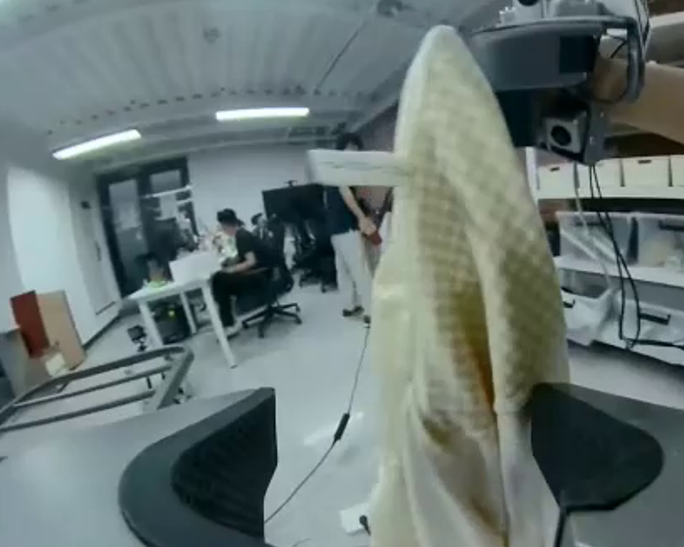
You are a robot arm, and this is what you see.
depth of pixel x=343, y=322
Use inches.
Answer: approximately 97.6 inches
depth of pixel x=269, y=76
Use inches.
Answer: approximately 109.3 inches
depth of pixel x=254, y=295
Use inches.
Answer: approximately 99.6 inches
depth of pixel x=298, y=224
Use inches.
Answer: approximately 193.4 inches
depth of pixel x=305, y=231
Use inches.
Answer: approximately 190.6 inches
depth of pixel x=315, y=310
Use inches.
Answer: approximately 116.6 inches
